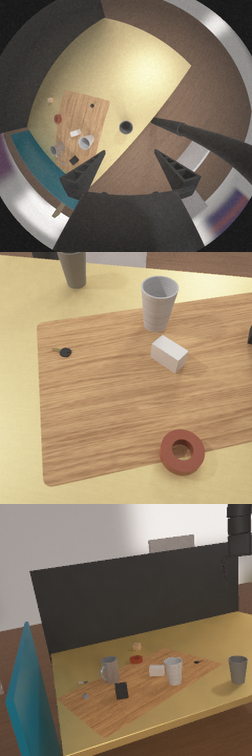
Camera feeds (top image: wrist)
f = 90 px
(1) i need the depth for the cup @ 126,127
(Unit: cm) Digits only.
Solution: 50.7
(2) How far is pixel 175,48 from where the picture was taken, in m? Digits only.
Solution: 0.964
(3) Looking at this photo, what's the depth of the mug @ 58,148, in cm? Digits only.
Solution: 46.7
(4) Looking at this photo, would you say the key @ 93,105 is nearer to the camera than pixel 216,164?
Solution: yes
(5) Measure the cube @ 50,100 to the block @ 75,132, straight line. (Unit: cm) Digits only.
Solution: 33.1
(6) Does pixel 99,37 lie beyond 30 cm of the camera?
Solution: yes
